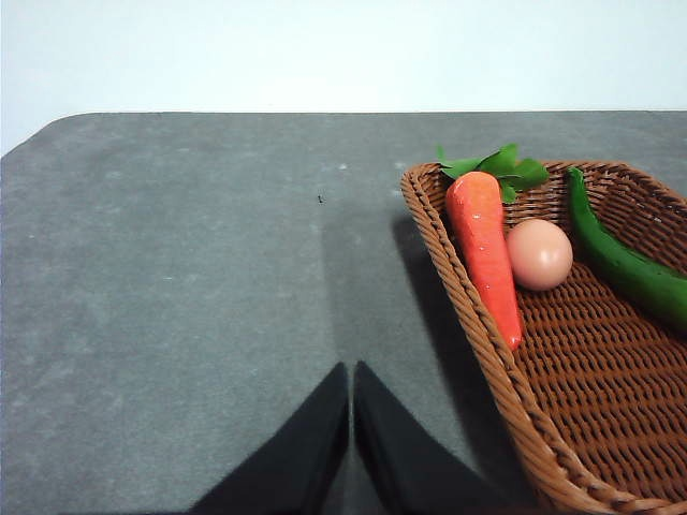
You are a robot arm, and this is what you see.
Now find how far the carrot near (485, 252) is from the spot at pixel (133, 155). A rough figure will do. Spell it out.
Seventeen inches.

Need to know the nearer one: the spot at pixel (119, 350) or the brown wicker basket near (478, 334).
The brown wicker basket near (478, 334).

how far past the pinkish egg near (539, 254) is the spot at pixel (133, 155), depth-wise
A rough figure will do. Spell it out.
Ten inches.

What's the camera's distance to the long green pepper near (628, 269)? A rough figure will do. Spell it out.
Thirteen inches.

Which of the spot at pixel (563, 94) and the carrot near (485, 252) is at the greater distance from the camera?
The spot at pixel (563, 94).

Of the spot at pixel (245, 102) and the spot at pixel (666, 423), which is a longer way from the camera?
The spot at pixel (245, 102).

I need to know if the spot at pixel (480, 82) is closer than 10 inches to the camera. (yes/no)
No.

